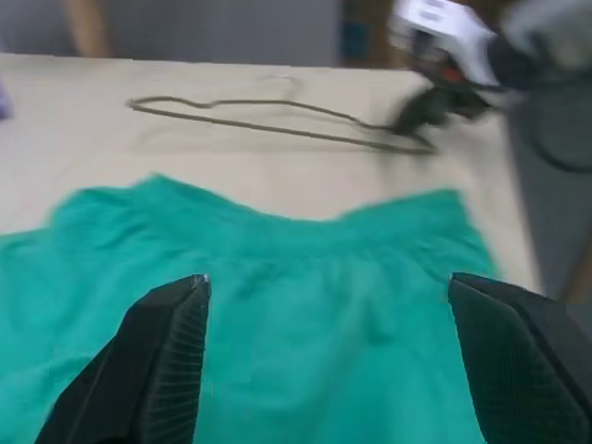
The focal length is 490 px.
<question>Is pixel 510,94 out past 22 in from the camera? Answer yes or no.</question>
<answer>No</answer>
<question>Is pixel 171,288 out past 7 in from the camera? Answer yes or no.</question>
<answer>No</answer>
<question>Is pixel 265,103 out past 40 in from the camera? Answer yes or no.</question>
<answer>No</answer>
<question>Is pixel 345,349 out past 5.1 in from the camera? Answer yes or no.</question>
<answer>Yes</answer>
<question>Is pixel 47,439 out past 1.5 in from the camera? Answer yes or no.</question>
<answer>Yes</answer>
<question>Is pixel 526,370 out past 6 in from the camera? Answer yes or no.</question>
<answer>No</answer>
